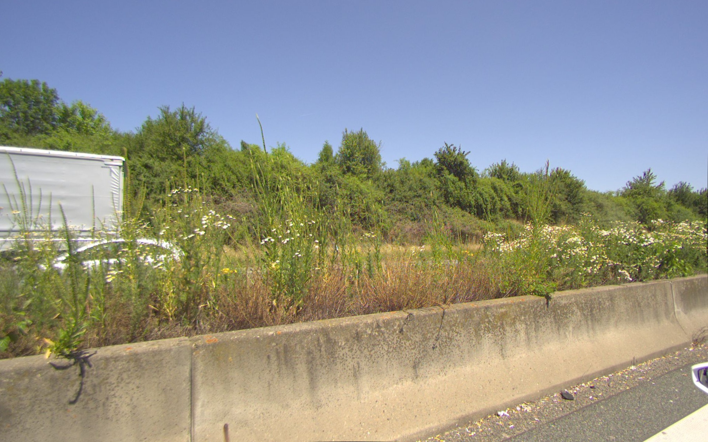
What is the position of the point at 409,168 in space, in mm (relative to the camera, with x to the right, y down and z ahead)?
(5573, -5630, 38688)

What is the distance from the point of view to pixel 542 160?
151 inches

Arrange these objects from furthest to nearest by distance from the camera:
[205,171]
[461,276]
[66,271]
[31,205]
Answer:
[205,171] → [461,276] → [66,271] → [31,205]

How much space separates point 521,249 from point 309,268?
2450mm

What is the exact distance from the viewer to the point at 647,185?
188ft

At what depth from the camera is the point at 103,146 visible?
78.7 feet

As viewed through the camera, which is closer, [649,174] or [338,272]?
[338,272]

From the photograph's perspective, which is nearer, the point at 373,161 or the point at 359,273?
the point at 359,273

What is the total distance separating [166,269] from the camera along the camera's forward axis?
117 inches

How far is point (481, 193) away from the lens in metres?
37.3

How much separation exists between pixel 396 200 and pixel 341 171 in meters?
5.97

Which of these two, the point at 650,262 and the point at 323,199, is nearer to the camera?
the point at 650,262

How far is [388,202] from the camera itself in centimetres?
3171

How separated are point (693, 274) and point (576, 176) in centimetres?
4959

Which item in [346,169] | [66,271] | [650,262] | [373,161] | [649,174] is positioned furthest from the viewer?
[649,174]

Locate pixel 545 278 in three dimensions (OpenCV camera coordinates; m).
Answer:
(2.14, 0.60, 4.10)

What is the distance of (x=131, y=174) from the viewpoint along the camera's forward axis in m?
2.46

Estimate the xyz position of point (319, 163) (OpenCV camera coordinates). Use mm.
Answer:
(-3078, -4729, 29816)

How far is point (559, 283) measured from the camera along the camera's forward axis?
4083 millimetres

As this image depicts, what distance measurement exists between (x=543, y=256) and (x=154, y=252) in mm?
4407

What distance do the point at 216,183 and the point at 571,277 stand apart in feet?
80.8

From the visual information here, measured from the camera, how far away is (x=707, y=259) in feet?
19.4

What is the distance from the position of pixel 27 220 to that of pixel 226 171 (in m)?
25.0
